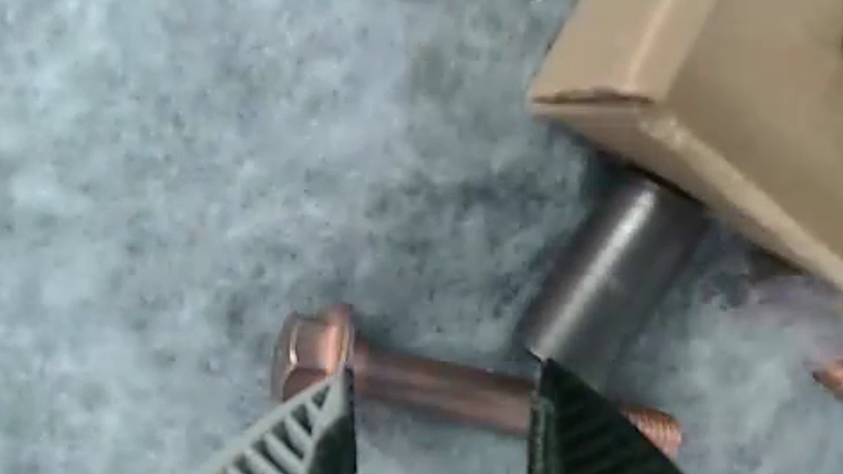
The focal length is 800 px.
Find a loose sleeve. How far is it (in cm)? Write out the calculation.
Position in the image: (609, 278)
Opposite edges: (556, 360), (670, 188)
Size in pixels = √((670 − 556)² + (360 − 188)²) = 206 px
Actual size ≈ 3.2 cm
Depth = focal length × actual size ÷ size in pixels = 800 × 3.2 ÷ 206 = 12.4 cm
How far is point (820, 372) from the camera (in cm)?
14.1
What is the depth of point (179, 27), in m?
0.120
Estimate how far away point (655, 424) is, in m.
0.136
